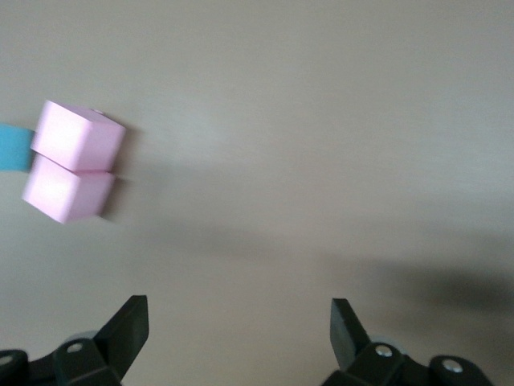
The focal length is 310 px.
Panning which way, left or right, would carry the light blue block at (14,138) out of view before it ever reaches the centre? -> right
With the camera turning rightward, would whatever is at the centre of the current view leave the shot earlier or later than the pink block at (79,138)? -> later
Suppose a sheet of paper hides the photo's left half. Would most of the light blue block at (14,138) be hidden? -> yes
